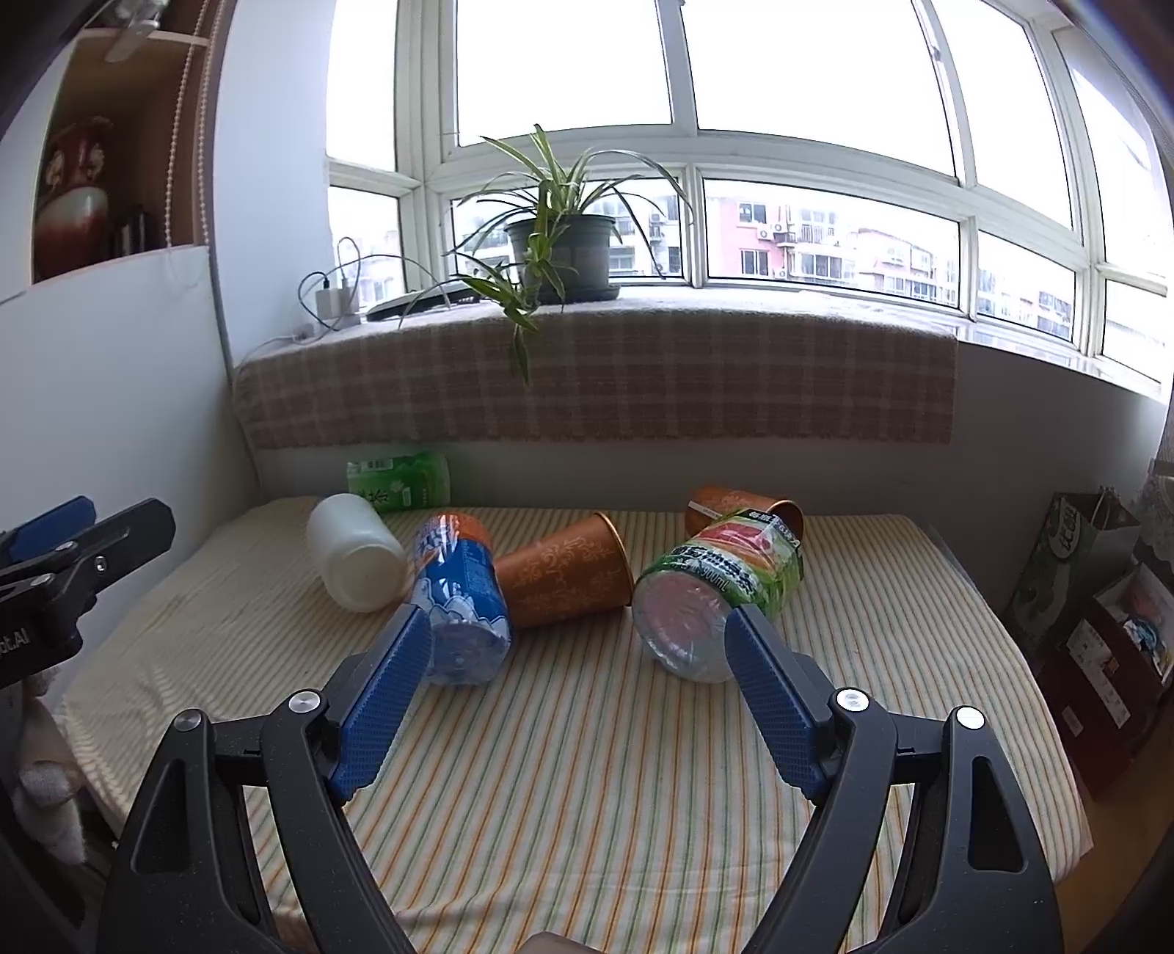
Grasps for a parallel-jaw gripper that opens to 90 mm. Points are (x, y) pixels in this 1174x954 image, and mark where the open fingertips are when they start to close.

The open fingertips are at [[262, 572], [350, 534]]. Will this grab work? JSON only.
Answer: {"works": false, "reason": "finger_hits_object"}

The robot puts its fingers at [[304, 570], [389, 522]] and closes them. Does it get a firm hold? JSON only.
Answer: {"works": true}

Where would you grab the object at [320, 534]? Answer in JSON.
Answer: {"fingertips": [[304, 571], [395, 530]]}

